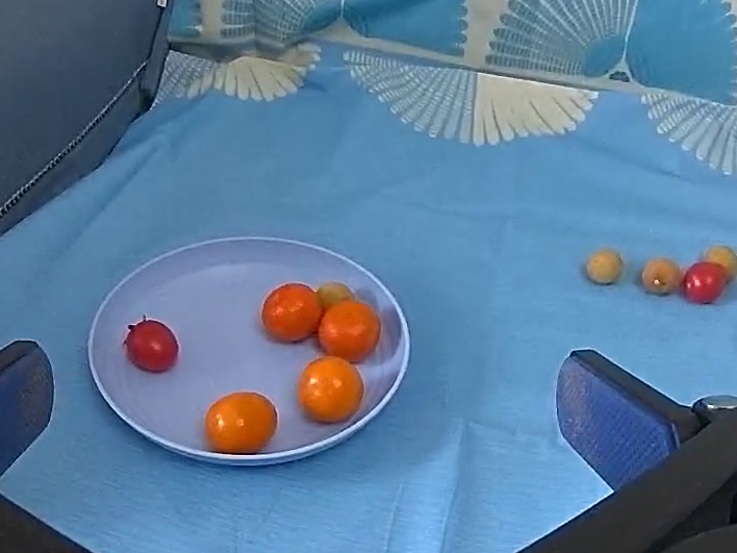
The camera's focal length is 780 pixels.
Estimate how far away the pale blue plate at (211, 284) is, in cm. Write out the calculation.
True size ≈ 19.7 cm
Edge pixels: (87, 351), (410, 351)
Size in pixels = 410 - 87 = 323 px
Distance = focal length × true size / size in pixels = 780 × 19.7 / 323 = 47.6 cm
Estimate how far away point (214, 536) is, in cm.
36.8
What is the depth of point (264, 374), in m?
0.464
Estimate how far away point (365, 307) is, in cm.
48.2
